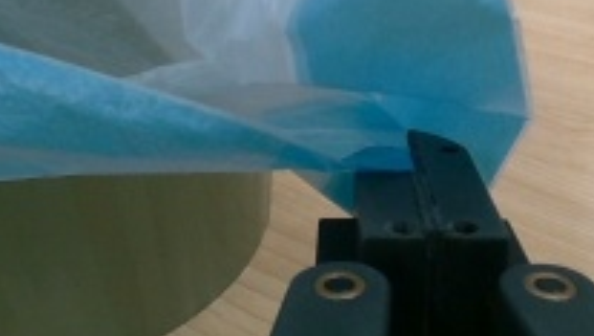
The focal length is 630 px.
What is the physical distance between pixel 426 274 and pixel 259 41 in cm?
6.4

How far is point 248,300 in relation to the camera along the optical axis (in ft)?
0.763

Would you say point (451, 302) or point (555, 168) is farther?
point (555, 168)

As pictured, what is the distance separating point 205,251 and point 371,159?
12.2 centimetres

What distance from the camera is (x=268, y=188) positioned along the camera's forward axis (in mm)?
249

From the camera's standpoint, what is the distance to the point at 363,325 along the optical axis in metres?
0.064

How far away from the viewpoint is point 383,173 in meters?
0.102

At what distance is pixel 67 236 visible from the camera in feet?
0.586

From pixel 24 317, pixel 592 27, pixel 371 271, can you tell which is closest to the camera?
pixel 371 271

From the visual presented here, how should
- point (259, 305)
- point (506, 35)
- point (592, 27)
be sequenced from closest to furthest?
1. point (506, 35)
2. point (259, 305)
3. point (592, 27)

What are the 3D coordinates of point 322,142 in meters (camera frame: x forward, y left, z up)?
(0.105, -0.005, 0.004)

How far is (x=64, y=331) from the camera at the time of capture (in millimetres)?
201

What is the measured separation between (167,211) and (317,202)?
9.4 centimetres

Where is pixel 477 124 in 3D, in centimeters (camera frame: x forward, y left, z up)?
(12.1, -3.6, 0.9)

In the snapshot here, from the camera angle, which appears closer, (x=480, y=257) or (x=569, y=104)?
(x=480, y=257)

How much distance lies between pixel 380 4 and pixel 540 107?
0.250 meters

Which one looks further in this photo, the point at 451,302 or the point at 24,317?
the point at 24,317

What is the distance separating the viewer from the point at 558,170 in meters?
0.282

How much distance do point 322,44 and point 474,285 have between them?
0.055m

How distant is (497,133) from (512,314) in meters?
0.064

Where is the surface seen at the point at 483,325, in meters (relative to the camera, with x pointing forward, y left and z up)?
(0.078, -0.024, -0.020)

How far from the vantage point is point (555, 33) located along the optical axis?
0.392m

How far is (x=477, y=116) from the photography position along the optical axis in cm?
11.9
